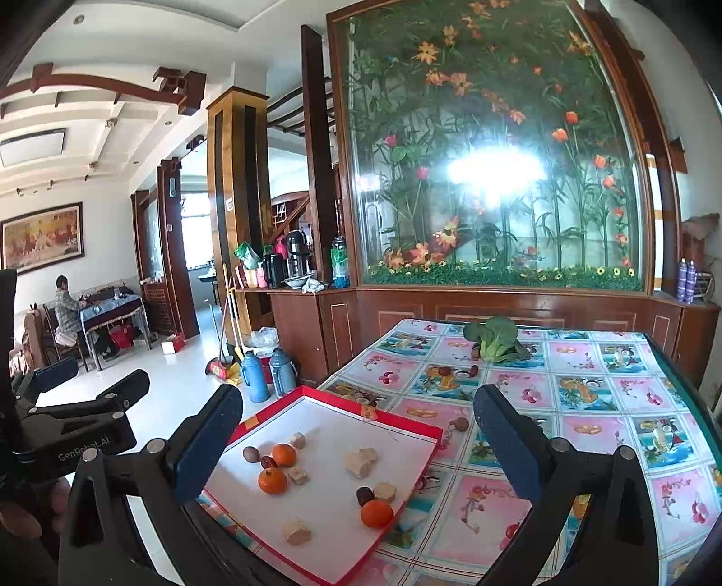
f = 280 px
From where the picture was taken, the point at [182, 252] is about 10.0ft away.
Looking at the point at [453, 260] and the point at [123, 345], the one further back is the point at [123, 345].
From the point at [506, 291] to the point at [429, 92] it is 3.9ft.
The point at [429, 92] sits 3.9ft from the camera.
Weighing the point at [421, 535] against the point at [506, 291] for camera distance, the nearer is the point at [421, 535].
